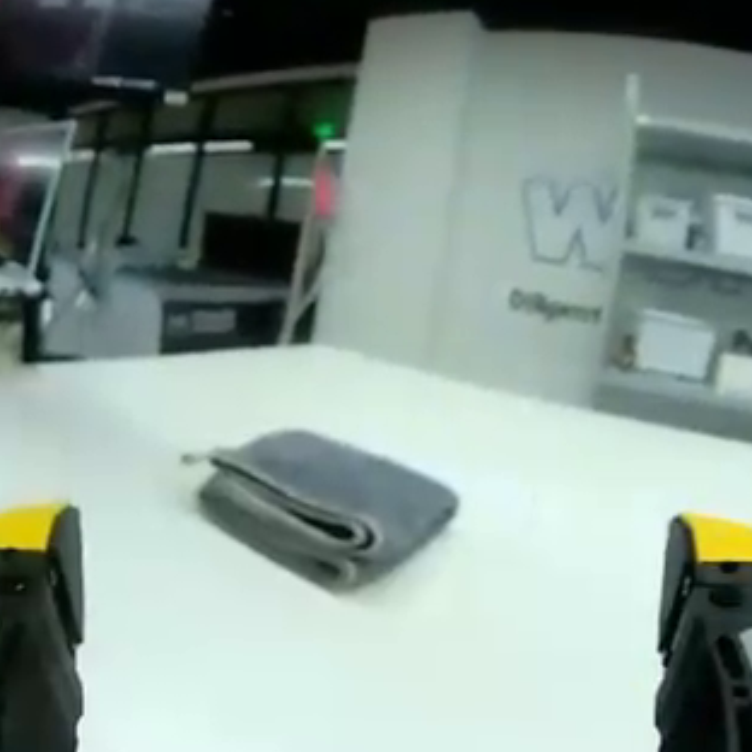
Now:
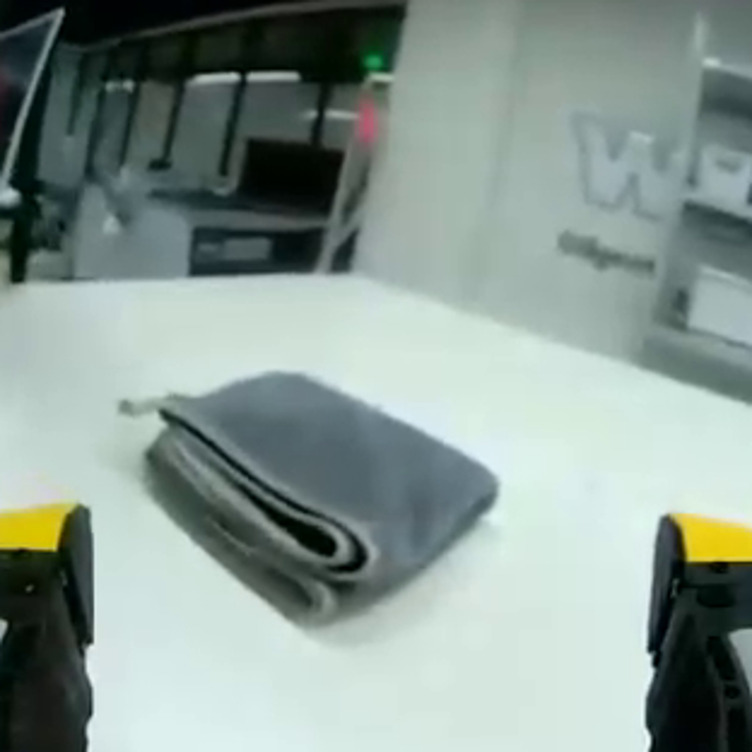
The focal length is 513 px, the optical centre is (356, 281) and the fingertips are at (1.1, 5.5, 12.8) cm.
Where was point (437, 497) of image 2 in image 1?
[415, 505]
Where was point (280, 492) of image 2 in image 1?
[310, 505]
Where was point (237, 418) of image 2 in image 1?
[269, 460]
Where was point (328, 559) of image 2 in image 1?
[349, 542]
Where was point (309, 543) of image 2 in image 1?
[335, 534]
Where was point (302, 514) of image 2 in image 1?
[327, 517]
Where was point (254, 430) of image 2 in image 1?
[283, 467]
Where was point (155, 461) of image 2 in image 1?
[207, 497]
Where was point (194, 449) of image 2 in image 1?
[242, 483]
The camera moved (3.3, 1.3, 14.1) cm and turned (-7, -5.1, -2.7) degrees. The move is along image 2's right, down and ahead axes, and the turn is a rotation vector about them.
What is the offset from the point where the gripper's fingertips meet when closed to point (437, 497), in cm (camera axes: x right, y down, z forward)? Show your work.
Match in image 1: (415, 505)
Lens distortion: too large to triangulate
Depth by eye ≈ 30.7 cm
Right of the camera ≈ 5.2 cm
Down from the camera ≈ 14.0 cm
From the fingertips = (right, down, depth) - fingertips = (5.2, 14.0, 30.7) - (1.1, 5.5, 12.8) = (4.1, 8.5, 17.9) cm
Would closing now pinch that exact spot? no
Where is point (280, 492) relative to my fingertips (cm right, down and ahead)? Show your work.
Match in image 1: (310, 505)
Lens distortion: large, but it mostly cancels out here
Without the rotation = (310, 505) rotated by (7, 5.1, 2.7) degrees = (348, 432)
Shift in x = 348 - 280 = 68 px
Pixels from centre = 348 - 356 = -8 px
Depth = (focal length × move right - pixels from centre × move ahead) / shift = (513 × 3.3 - (-8) × 14.1) / 68 = (1692.9 - (-112.8)) / 68 = 1805.7 / 68 = 26.6 cm
Right of the camera ≈ -4.2 cm
Down from the camera ≈ 11.7 cm
From the fingertips = (right, down, depth) - fingertips = (-4.2, 11.7, 26.6) - (1.1, 5.5, 12.8) = (-5.3, 6.2, 13.8) cm
Would closing now pinch that exact spot? no
